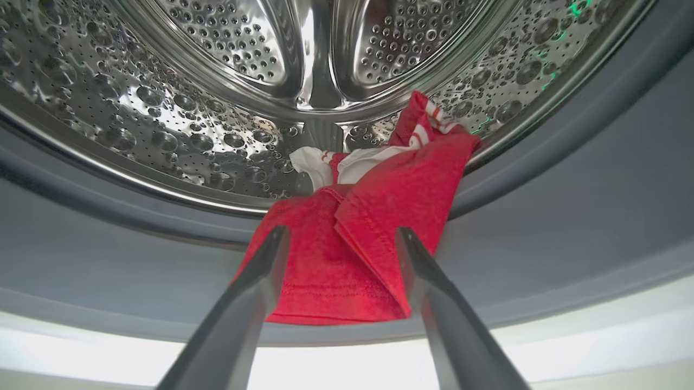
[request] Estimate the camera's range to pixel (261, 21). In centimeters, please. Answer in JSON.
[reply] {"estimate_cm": 32}
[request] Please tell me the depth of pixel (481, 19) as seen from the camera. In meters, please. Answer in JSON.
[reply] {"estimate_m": 0.31}
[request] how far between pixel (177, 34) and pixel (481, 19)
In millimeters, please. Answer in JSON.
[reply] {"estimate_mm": 377}
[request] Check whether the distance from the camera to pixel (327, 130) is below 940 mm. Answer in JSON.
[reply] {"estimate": true}
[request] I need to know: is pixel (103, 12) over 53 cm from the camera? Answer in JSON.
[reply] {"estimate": false}
